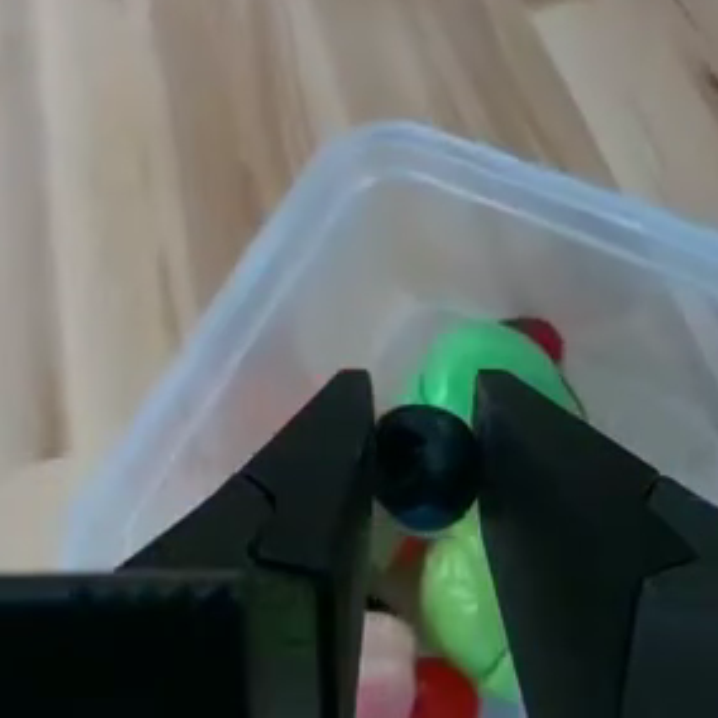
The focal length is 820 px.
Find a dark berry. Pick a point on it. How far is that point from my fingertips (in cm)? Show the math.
Where the fingertips would meet: at (438, 414), depth ≈ 11.0 cm
Dark berry: at (425, 468), depth ≈ 9.9 cm
Forward = object depth - fingertip depth = 9.9 - 11.0 = -1.1 cm
Right of the fingertips ≈ -0.2 cm
Down from the fingertips ≈ 0.5 cm
Distance = sqrt(forward^2 + right^2 + down^2) = sqrt((-1.1)^2 + (-0.2)^2 + 0.5^2) = 1.2 cm
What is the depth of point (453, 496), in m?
0.100
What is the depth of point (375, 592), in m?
0.252
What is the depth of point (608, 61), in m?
0.330
